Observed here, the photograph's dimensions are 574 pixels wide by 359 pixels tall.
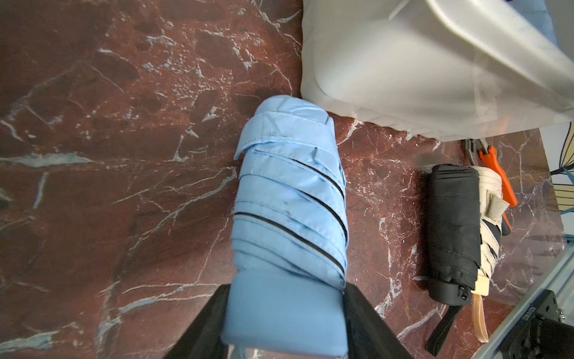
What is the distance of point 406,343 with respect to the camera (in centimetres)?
23.8

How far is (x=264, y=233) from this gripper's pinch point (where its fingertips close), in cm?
2.8

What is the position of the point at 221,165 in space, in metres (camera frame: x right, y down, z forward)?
(-0.056, -0.010, 0.173)

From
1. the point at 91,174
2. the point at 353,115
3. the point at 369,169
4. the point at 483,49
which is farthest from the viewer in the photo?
the point at 369,169

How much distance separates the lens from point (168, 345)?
14.6cm

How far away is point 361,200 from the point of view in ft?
0.761

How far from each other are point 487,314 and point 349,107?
14.97 inches

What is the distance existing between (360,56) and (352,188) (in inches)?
5.30

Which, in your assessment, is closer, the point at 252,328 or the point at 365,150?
the point at 252,328

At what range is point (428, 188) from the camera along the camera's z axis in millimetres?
283

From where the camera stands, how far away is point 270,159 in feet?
0.389

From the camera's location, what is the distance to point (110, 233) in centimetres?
13.9

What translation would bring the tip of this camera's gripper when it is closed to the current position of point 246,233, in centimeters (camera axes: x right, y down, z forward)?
(-1.9, -2.6, 0.1)

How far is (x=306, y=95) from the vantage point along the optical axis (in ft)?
0.641

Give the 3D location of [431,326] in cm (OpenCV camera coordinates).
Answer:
(18.6, 17.8, 25.8)

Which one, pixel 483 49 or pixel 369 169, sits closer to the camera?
pixel 483 49

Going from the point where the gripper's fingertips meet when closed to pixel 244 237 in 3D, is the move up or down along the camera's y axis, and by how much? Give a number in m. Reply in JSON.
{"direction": "up", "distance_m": 0.024}

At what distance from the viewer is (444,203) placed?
0.805 feet

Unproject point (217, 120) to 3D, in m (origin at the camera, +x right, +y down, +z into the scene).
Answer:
(-0.060, -0.048, 0.176)

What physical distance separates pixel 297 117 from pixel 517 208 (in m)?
0.513

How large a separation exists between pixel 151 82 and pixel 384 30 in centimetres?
16.6

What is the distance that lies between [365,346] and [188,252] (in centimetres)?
13.5

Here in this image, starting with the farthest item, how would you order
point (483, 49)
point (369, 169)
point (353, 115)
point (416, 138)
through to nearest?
1. point (416, 138)
2. point (369, 169)
3. point (353, 115)
4. point (483, 49)

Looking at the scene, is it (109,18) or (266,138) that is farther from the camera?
(109,18)

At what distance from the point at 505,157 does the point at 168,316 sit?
58.0 cm

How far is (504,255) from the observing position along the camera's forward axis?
0.349m

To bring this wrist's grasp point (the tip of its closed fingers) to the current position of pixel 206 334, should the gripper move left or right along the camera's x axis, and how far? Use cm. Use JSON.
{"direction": "left", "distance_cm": 2.7}
